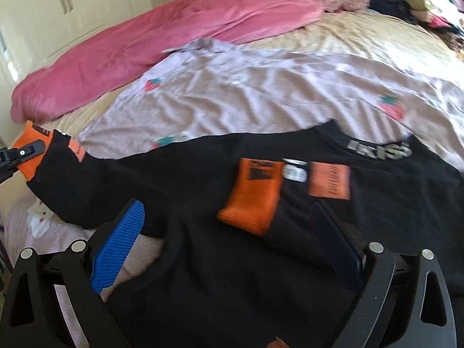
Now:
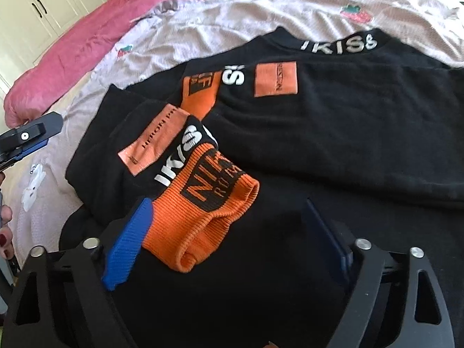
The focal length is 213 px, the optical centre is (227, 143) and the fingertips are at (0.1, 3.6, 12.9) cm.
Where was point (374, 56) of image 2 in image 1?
[407, 164]
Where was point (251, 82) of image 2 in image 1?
[308, 180]
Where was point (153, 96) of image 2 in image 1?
[204, 163]
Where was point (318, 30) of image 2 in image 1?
[360, 122]
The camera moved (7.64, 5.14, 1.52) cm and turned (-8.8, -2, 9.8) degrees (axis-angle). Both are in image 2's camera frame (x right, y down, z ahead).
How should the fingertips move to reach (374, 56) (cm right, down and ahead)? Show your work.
Match in image 1: (407, 164)
Lens distortion: too large to triangulate
Estimated depth ~ 17.1 cm
Right of the camera ~ 15.6 cm
Down from the camera ~ -9.2 cm
From the fingertips = (right, down, depth) - fingertips = (15.6, -9.2, 17.1) - (0.1, 3.6, 12.9) = (15.5, -12.8, 4.2) cm
Would the fingertips close on that exact spot? no
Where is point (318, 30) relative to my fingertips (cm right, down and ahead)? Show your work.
Match in image 1: (360, 122)
Lens distortion: too large to triangulate
Estimated depth ~ 24.8 cm
Right of the camera ~ 12.7 cm
Down from the camera ~ -15.9 cm
From the fingertips = (right, down, depth) - fingertips = (12.7, -15.9, 24.8) - (0.1, 3.6, 12.9) = (12.6, -19.5, 11.9) cm
Would the fingertips close on that exact spot? no
